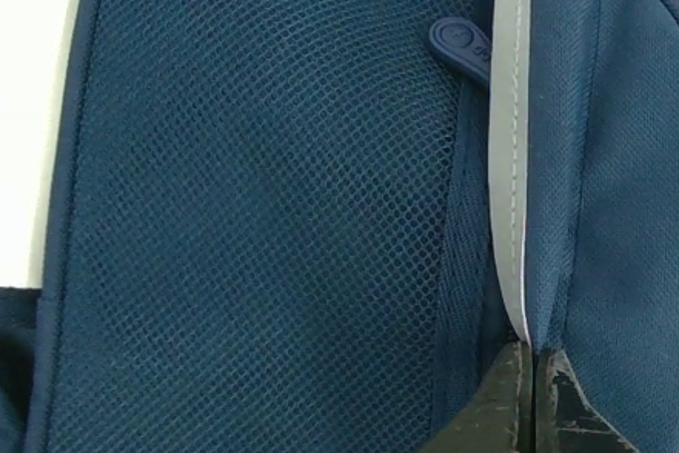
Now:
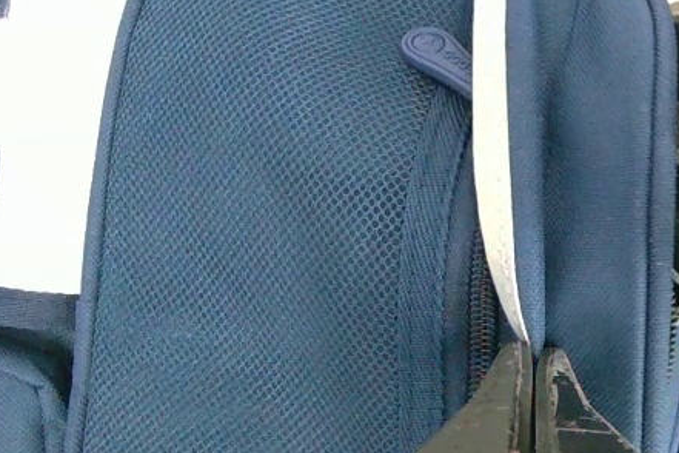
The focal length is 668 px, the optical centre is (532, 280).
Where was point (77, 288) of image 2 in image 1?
[32, 283]
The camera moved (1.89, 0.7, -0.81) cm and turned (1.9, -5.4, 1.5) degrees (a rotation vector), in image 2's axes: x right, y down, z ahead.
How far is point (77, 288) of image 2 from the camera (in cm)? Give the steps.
Match in image 1: (32, 283)
Lens distortion: too large to triangulate
Depth by eye: about 18.6 cm
